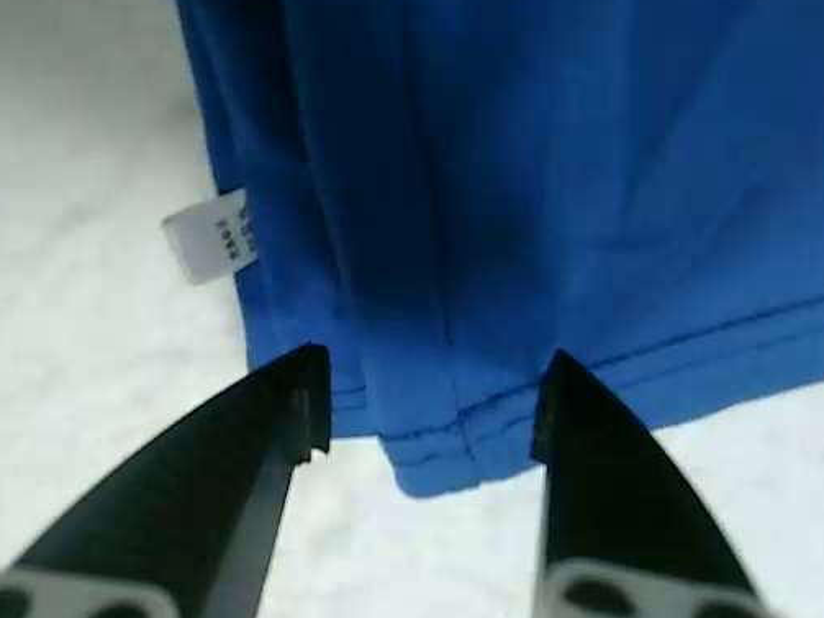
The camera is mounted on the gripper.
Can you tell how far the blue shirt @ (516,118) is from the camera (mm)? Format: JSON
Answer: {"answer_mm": 136}
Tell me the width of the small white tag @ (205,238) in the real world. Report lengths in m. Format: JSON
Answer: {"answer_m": 0.015}
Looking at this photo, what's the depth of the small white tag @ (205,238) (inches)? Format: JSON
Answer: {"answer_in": 5.6}
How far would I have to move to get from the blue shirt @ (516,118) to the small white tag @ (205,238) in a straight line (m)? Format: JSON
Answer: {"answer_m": 0.063}
